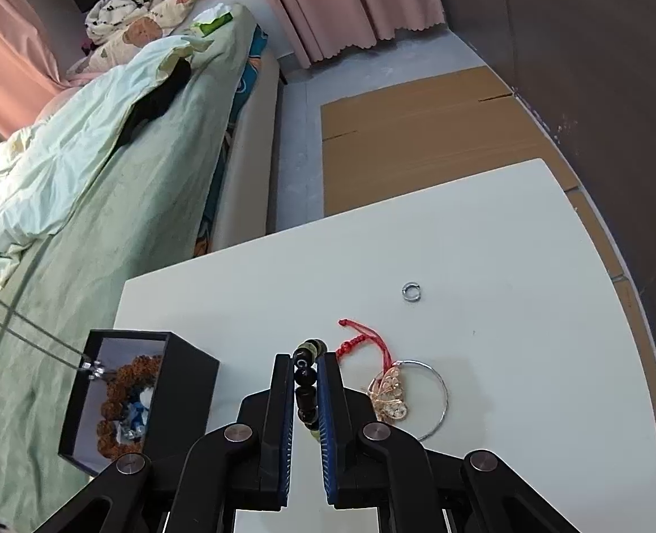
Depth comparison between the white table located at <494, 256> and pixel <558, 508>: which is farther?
The white table located at <494, 256>

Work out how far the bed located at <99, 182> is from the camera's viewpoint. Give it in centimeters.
56.3 cm

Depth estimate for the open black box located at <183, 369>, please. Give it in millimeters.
212 mm

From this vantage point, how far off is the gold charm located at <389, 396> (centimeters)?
19.5 cm

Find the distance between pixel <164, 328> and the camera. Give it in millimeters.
290 mm

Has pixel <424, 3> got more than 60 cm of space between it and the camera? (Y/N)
Y

